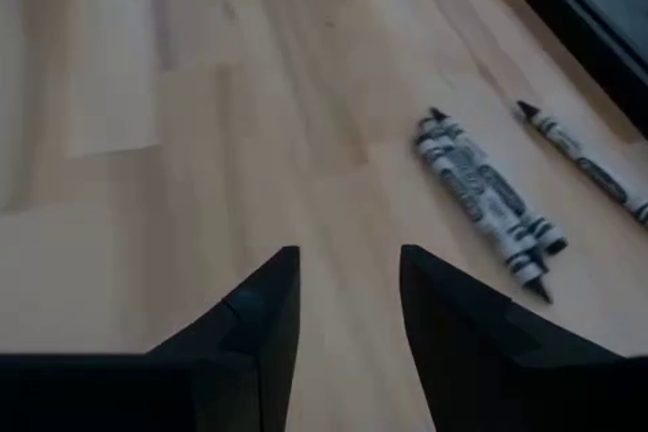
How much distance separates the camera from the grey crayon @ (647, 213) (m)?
0.201
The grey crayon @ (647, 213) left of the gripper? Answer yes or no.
no
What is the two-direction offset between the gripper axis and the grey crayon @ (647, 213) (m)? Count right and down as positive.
0.144, 0.025
